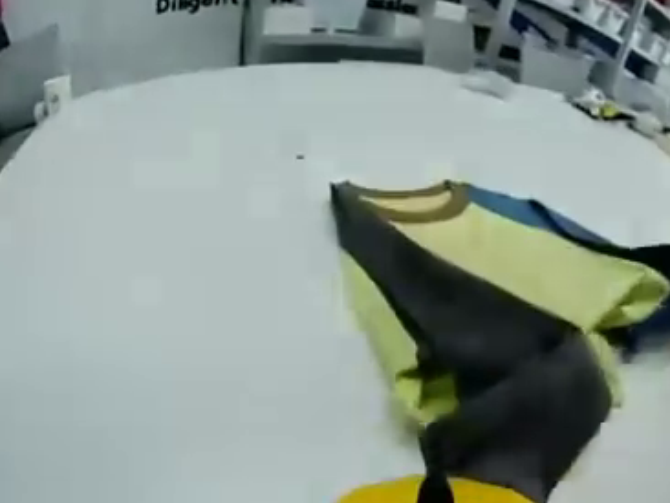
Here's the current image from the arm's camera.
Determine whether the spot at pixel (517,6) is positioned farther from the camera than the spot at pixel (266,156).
yep
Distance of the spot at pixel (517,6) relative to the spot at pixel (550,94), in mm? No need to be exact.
roughly 2228 millimeters
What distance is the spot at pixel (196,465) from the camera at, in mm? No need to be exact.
roughly 172 millimeters
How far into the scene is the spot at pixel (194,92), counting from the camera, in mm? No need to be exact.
roughly 694 millimeters
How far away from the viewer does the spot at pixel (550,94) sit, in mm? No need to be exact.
roughly 1173 millimeters
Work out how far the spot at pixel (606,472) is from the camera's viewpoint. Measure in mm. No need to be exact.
roughly 161 millimeters
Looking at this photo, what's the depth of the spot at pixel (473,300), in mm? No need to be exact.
roughly 232 millimeters
